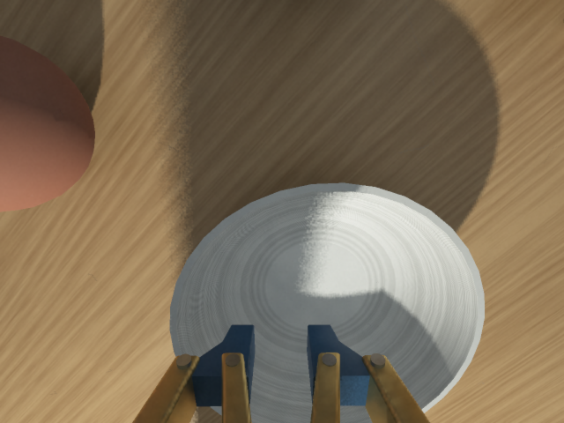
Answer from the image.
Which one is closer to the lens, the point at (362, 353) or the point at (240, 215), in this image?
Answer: point at (240, 215)
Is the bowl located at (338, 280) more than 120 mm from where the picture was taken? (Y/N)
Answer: Y.
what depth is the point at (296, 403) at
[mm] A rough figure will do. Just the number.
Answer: 177
